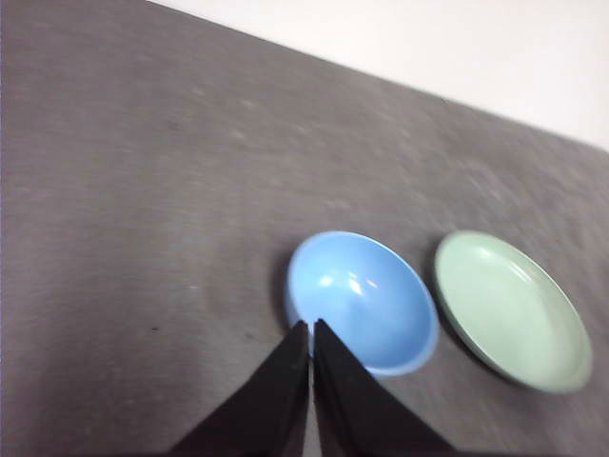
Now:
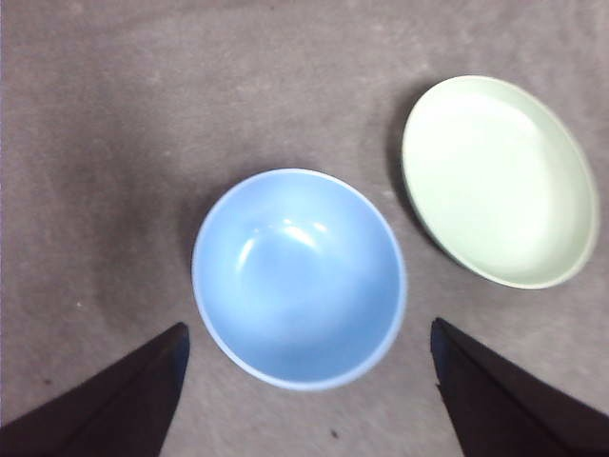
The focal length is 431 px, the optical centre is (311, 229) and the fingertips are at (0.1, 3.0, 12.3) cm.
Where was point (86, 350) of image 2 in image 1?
[189, 318]
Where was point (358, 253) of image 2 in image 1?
[399, 311]
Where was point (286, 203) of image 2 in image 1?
[354, 260]
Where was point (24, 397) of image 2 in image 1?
[136, 333]
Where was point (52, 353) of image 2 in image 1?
[165, 312]
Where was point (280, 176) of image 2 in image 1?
[356, 236]
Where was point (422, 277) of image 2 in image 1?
[444, 360]
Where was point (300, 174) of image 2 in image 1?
[369, 241]
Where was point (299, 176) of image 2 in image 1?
[368, 243]
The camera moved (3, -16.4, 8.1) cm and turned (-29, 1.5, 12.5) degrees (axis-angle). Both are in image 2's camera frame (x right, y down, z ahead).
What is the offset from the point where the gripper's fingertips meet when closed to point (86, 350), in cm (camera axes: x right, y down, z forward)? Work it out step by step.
Match in image 1: (189, 318)
Lens distortion: small
Corrected for the turn = (189, 318) rotated by (29, -1.5, -12.5) degrees = (173, 123)
Parallax in y = 123 - 350 = -227 px
Pixels from centre = 123 - 229 = -106 px
Depth = (focal length * move down - pixels from centre * move ahead) / parallax = (431 * (-16.4) - (-106) * 8.1) / (-227) = (-7068.4 - (-858.6)) / (-227) = -6209.8 / (-227) = 27.4 cm
Right of the camera = (x - centre x) * depth / focal length = (86 - 311) * 27.4 / 431 = -14.3 cm
Down from the camera = (y - centre y) * depth / focal length = (350 - 229) * 27.4 / 431 = 7.7 cm
From the fingertips = (right, down, depth) - fingertips = (-14.3, 7.7, 27.4) - (0.1, 3.0, 12.3) = (-14.4, 4.7, 15.1) cm
Between the fingers? no
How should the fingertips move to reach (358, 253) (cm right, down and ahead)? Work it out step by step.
Match in image 1: (399, 311)
Lens distortion: small
Corrected for the turn = (399, 311) rotated by (29, -1.5, -12.5) degrees = (382, 68)
Parallax in y = 68 - 253 = -185 px
Pixels from centre = 68 - 229 = -161 px
Depth = (focal length * move down - pixels from centre * move ahead) / parallax = (431 * (-16.4) - (-161) * 8.1) / (-185) = (-7068.4 - (-1304.1)) / (-185) = -5764.3 / (-185) = 31.2 cm
Right of the camera = (x - centre x) * depth / focal length = (358 - 311) * 31.2 / 431 = 3.4 cm
Down from the camera = (y - centre y) * depth / focal length = (253 - 229) * 31.2 / 431 = 1.7 cm
From the fingertips = (right, down, depth) - fingertips = (3.4, 1.7, 31.2) - (0.1, 3.0, 12.3) = (3.3, -1.3, 18.9) cm
Between the fingers? no
